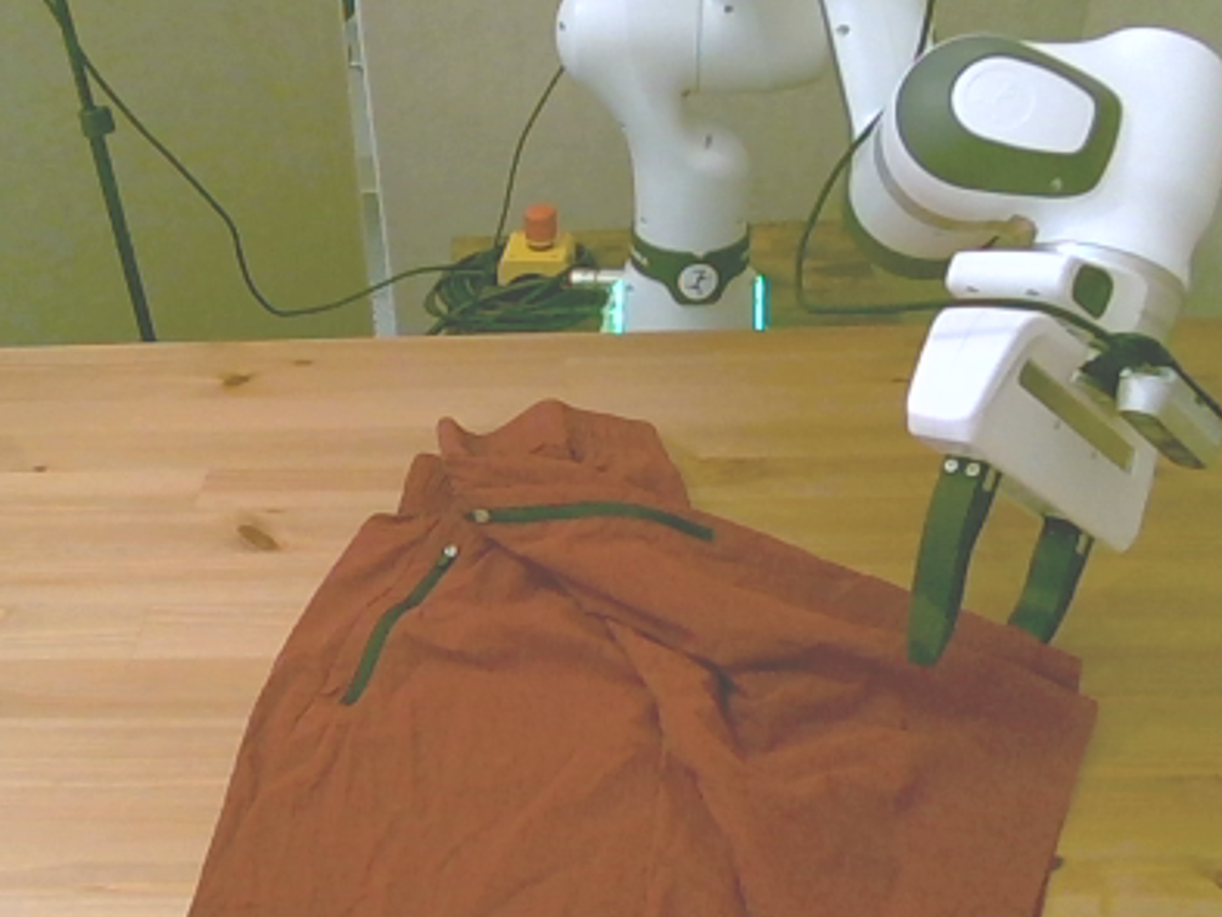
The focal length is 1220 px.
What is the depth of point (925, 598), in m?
0.60
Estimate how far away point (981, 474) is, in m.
0.58
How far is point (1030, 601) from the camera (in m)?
0.65
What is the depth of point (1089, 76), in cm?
61.4
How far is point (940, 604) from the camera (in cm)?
58.9
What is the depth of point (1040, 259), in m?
0.58
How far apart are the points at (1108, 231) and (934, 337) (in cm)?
10.9
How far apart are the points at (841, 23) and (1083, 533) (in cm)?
34.1
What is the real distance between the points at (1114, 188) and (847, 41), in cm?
20.9
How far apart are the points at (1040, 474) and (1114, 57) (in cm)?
22.0
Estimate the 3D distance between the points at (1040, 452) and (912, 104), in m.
0.19
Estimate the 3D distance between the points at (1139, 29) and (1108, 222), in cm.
11.0
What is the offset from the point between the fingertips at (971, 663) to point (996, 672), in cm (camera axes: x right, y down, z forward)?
2.5, 1.1, 3.0
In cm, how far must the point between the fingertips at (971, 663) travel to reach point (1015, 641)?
4.5
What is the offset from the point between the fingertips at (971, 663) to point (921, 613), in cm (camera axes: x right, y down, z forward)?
-3.4, -2.9, -2.5
